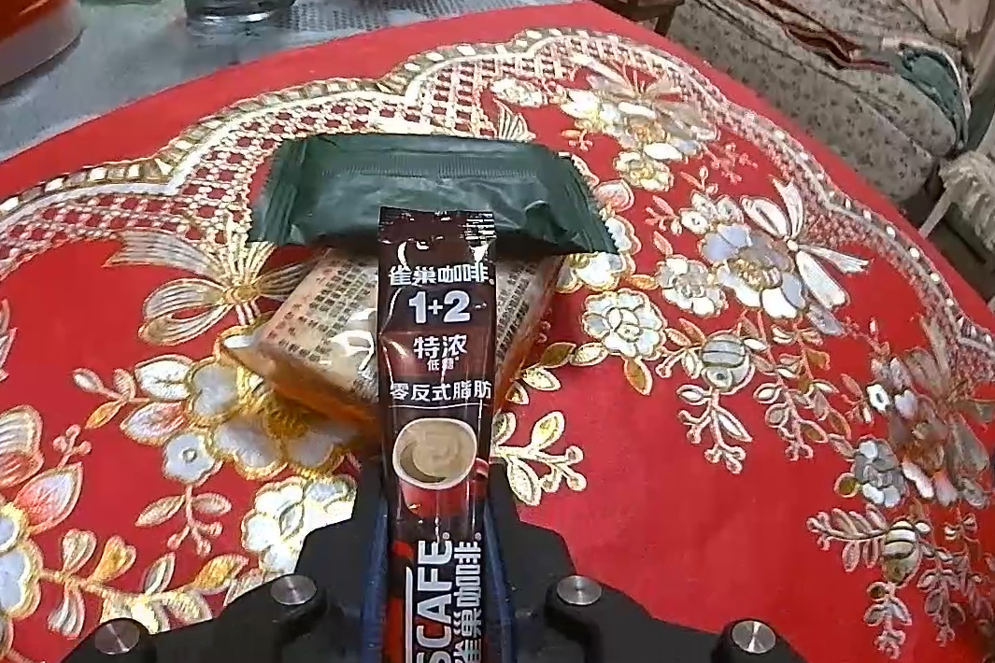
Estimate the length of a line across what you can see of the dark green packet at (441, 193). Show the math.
Real size ≈ 9.6 cm
Edge pixels: (263, 186), (595, 200)
Apparent size = √((595 - 263)² + (200 - 186)²) = 332 px
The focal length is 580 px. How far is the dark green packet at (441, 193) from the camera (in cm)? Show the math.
Depth = focal length × real size / apparent size = 580 × 9.6 / 332 = 16.8 cm
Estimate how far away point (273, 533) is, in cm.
12.4
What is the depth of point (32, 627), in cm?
9.9
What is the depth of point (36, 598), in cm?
10.3
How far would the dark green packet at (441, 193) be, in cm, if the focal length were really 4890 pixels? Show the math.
Depth = focal length × real size / apparent size = 4890 × 9.6 / 332 = 141.4 cm
